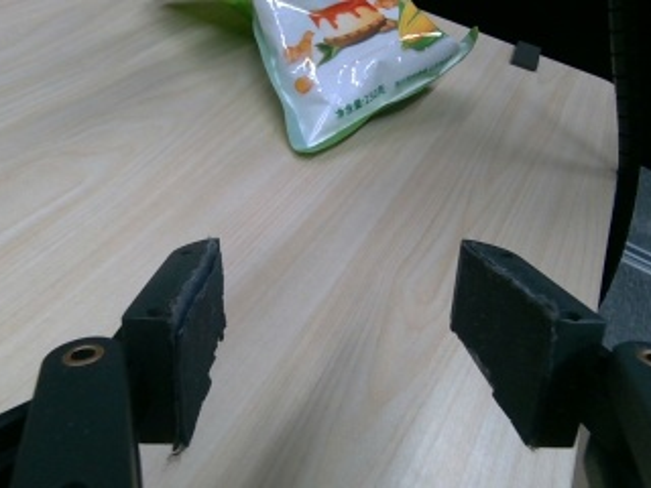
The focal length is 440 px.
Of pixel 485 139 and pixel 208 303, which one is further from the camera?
pixel 485 139

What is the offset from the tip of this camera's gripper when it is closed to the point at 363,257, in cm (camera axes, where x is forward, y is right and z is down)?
(8.7, 1.3, -0.2)

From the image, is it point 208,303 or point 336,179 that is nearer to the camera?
point 208,303

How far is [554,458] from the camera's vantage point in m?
0.156

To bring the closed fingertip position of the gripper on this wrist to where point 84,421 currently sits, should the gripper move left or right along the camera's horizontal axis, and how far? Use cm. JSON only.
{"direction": "left", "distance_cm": 3.3}

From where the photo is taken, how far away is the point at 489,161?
26.7cm

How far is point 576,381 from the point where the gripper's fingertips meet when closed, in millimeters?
57

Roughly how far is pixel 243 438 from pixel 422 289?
0.097 m

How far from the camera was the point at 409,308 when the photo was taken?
0.188 m

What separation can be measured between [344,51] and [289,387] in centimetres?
18.3

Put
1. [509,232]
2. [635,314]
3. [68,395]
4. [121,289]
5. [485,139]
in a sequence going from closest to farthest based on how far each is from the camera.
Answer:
[68,395], [121,289], [509,232], [485,139], [635,314]

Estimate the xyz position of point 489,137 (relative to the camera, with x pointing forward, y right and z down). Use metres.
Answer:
(0.285, 0.103, -0.068)

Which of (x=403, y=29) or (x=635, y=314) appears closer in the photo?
(x=403, y=29)

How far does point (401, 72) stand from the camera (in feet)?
0.844

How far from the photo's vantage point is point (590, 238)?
23.8 centimetres

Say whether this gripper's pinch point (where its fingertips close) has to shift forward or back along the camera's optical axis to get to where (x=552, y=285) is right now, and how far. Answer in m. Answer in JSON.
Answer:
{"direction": "back", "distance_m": 0.031}

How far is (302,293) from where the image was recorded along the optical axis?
18.3 cm

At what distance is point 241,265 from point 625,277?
127.5 centimetres

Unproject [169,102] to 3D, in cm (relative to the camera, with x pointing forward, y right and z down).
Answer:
(25.0, -9.0, -8.2)

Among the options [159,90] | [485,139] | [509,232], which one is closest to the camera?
[509,232]

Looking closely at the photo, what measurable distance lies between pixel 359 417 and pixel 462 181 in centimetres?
15.0

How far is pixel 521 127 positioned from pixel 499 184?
71 mm

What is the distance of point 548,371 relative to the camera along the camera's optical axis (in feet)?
0.243

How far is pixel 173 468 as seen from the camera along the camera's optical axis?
0.133 meters

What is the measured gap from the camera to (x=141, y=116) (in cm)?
23.7

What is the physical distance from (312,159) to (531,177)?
13.1cm

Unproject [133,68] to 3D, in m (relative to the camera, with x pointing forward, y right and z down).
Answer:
(0.266, -0.119, -0.109)
